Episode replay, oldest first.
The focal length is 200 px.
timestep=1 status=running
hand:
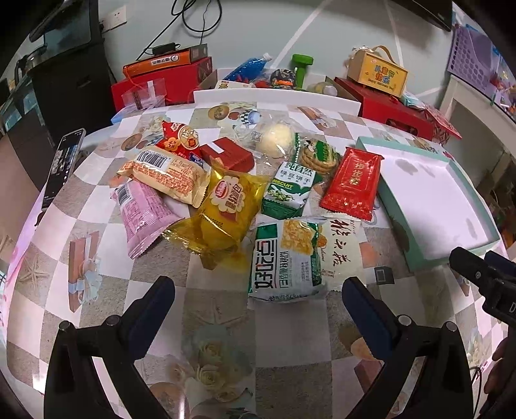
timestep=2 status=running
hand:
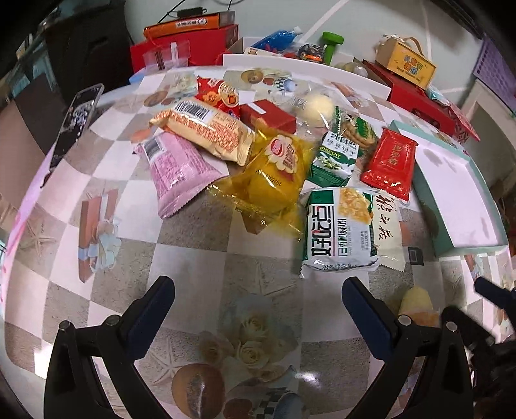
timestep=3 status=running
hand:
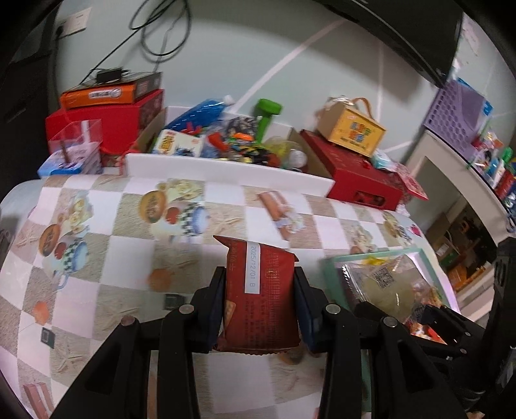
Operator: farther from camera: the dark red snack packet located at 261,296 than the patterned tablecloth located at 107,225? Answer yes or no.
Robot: no
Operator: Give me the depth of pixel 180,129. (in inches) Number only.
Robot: 18.3
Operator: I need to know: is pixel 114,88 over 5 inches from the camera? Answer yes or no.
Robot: yes
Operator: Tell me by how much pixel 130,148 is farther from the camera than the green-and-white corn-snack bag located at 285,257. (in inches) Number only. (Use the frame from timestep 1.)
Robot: 5.5
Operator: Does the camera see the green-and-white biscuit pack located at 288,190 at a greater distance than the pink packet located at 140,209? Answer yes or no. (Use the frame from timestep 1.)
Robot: yes
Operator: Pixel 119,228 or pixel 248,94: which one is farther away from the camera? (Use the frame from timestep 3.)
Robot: pixel 248,94
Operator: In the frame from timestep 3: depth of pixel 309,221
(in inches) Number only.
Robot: 12.9
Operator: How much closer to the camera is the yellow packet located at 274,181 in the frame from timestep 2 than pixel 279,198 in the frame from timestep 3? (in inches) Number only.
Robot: 7.9
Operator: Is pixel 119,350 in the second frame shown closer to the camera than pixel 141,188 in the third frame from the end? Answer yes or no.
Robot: yes
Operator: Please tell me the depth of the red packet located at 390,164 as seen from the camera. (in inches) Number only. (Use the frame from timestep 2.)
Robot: 7.5
